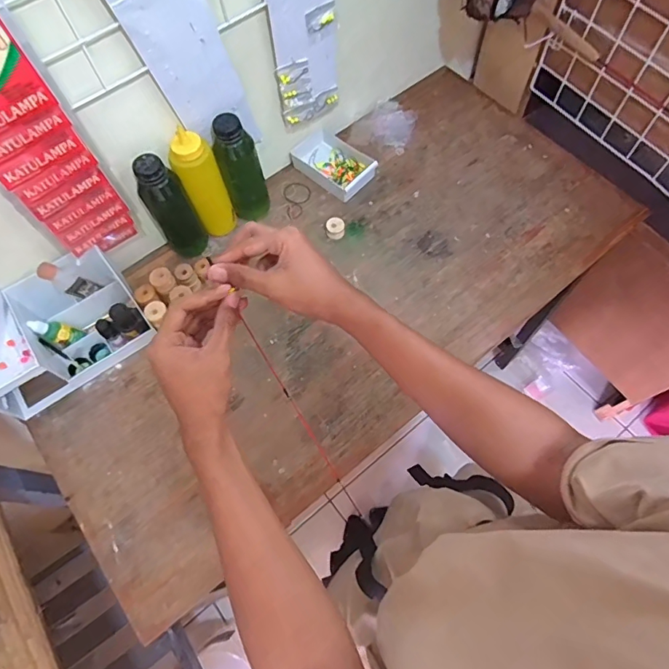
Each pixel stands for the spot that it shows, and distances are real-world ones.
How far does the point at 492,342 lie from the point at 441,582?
0.445 m

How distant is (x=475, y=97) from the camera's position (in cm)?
89.6

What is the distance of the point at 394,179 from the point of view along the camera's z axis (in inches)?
33.50

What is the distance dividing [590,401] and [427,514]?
1060 mm

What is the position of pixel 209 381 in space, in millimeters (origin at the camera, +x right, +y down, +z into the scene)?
(-108, 41, 408)

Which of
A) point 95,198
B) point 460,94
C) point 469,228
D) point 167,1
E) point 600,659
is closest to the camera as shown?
point 600,659

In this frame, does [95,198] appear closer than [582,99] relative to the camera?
Yes

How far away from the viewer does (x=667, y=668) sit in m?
0.203

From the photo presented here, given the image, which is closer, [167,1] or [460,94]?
[167,1]

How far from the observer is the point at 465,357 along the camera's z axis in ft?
2.406

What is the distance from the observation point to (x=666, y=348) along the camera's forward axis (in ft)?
3.302

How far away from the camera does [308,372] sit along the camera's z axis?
71.3 centimetres

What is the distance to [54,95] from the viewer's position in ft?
1.714

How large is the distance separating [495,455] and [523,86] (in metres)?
0.806

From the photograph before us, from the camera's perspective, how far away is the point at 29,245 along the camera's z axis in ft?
2.103

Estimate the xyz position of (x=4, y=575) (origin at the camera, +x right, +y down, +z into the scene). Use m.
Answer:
(-0.375, 0.274, 0.541)

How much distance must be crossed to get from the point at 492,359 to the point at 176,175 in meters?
1.088

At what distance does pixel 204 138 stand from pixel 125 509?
0.535 m

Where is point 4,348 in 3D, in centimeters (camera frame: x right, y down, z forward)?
(-45.2, 1.9, 65.1)

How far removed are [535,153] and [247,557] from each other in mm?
815

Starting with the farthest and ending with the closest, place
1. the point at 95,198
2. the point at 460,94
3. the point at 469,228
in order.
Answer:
the point at 460,94, the point at 469,228, the point at 95,198

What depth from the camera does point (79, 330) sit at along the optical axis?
0.721m

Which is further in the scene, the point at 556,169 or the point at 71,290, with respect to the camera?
the point at 556,169
